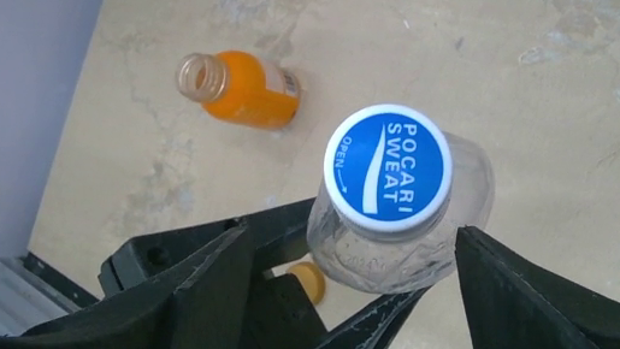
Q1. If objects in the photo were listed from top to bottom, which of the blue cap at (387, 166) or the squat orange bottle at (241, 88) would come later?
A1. the blue cap

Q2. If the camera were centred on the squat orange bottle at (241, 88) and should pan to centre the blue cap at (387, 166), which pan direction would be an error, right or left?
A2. left

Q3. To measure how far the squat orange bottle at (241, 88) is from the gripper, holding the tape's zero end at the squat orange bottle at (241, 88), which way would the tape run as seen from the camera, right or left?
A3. right

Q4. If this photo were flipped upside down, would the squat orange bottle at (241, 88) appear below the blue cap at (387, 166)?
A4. yes

